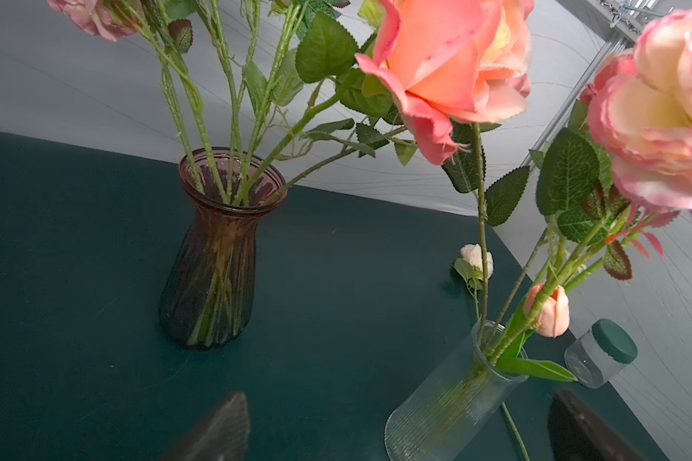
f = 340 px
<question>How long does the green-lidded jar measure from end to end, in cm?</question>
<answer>Roughly 12.6 cm</answer>
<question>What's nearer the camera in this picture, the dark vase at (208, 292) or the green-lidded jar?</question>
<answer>The dark vase</answer>
